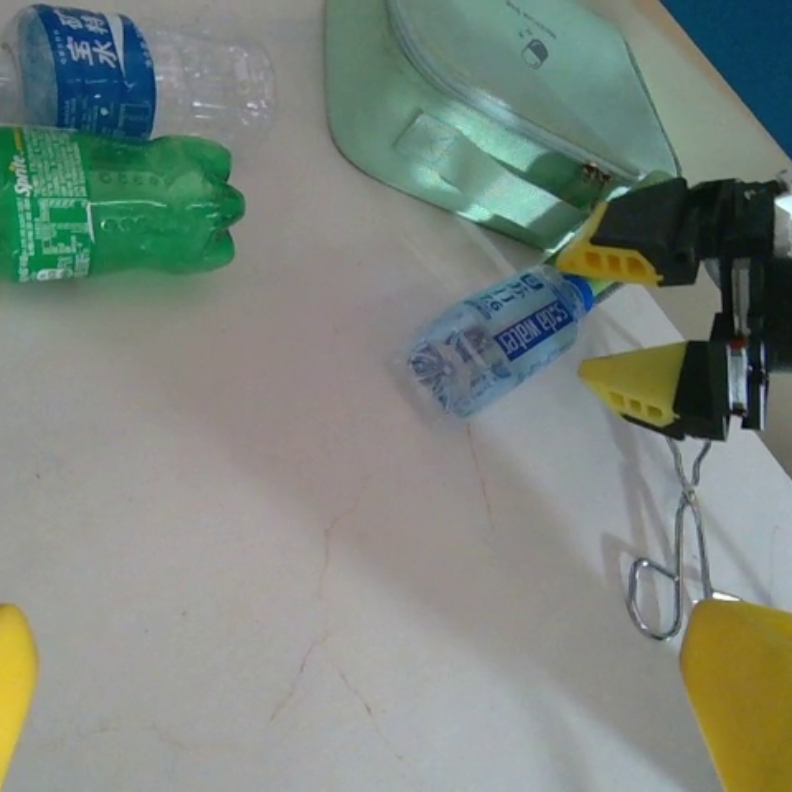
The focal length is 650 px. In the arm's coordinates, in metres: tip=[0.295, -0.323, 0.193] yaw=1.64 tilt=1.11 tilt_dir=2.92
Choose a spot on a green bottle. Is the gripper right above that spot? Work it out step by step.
Green bottle: at (23, 205)
Spot straight below the gripper: (105, 741)
Offset right in the image ≈ -0.075 m
Offset up in the image ≈ 0.170 m
Image right, in the arm's axes = (cos(yaw), sin(yaw)) = (cos(1.64), sin(1.64)) = (-0.069, 0.998)
Image up, in the arm's axes = (-sin(yaw), cos(yaw)) = (-0.998, -0.069)
Move = offset right × image right + offset up × image up = -0.075 × (-0.069, 0.998) + 0.170 × (-0.998, -0.069) = (-0.164, -0.087) m
Goal = tip + move = (0.295, -0.323) + (-0.164, -0.087) = (0.131, -0.410) m
Distance to move = √((-0.164)² + (-0.087)²) = 0.186 m
Lined up (within 0.02 m)? 0.186 ≥ 0.02, so no
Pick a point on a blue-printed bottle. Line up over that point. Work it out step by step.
Blue-printed bottle: at (504, 334)
Spot straight below the gripper: (105, 741)
Offset right in the image ≈ 0.155 m
Offset up in the image ≈ 0.192 m
Image right, in the arm's axes = (cos(yaw), sin(yaw)) = (cos(1.64), sin(1.64)) = (-0.069, 0.998)
Image up, in the arm's axes = (-sin(yaw), cos(yaw)) = (-0.998, -0.069)
Move = offset right × image right + offset up × image up = 0.155 × (-0.069, 0.998) + 0.192 × (-0.998, -0.069) = (-0.202, 0.141) m
Goal = tip + move = (0.295, -0.323) + (-0.202, 0.141) = (0.093, -0.182) m
Distance to move = √((-0.202)² + 0.141²) = 0.246 m
Lined up to begin with (within 0.02 m)? 0.246 ≥ 0.02, so no
